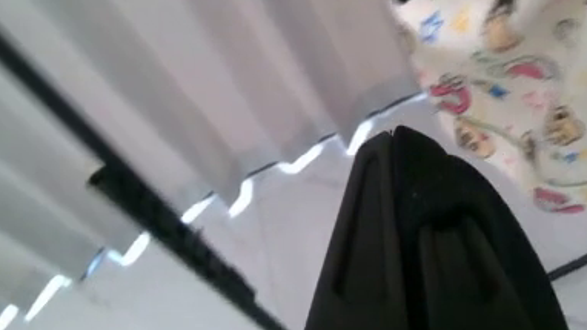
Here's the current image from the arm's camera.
pixel (332, 92) camera range = 1.3m.
dist pixel (317, 131) to pixel (165, 183) = 0.4m.
farther from viewpoint pixel (268, 40) vs pixel (43, 303) = Pixel (43, 303).
